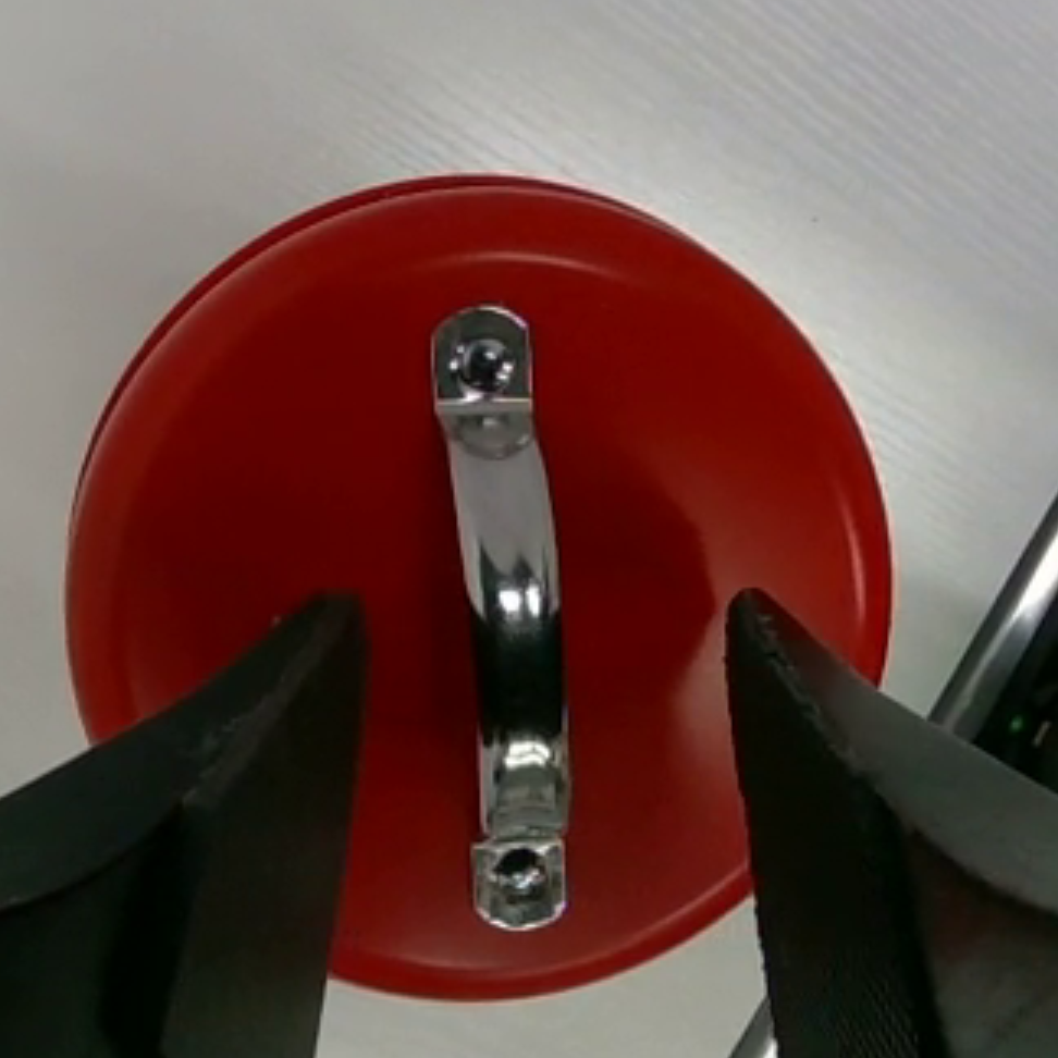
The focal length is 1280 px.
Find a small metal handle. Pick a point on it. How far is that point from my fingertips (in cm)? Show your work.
Where the fingertips would meet: at (534, 624), depth ≈ 14.9 cm
Small metal handle: at (484, 344), depth ≈ 14.9 cm
Forward = object depth - fingertip depth = 14.9 - 14.9 = 0.0 cm
Right of the fingertips ≈ -0.6 cm
Down from the fingertips ≈ -3.3 cm
Straight-line distance = sqrt(forward^2 + right^2 + down^2) = sqrt(0.0^2 + (-0.6)^2 + (-3.3)^2) = 3.4 cm
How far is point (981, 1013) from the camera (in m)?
0.063
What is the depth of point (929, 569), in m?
0.345
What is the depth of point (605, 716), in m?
0.161
